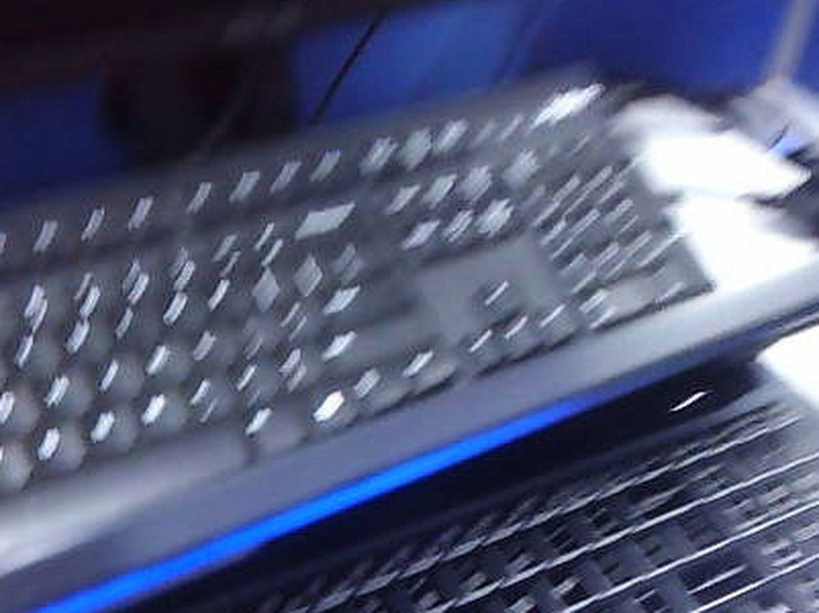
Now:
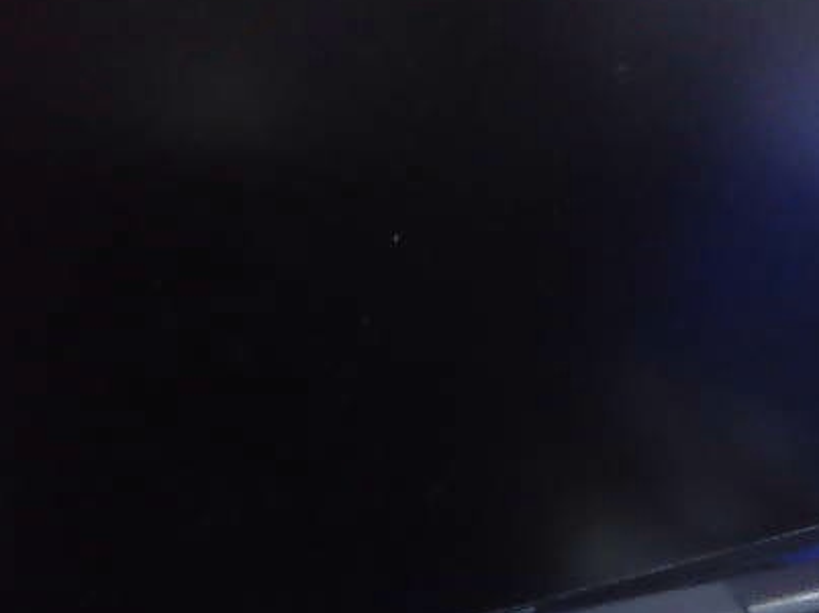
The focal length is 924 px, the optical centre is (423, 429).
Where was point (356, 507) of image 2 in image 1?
out of view
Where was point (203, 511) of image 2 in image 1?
out of view
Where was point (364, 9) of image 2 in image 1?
out of view
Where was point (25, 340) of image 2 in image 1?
out of view
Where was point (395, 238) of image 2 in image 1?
out of view
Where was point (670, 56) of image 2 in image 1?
out of view
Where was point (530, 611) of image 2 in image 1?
[295, 3]
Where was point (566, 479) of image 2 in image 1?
out of view
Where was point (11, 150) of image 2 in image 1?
out of view
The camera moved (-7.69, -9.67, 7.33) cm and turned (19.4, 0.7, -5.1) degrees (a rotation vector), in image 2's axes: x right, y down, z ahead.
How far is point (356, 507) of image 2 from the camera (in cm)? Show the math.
In image 1: out of view, so can't triangulate
Depth ~ 24.0 cm
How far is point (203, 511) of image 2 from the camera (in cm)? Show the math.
In image 1: out of view, so can't triangulate
Depth ~ 21.8 cm
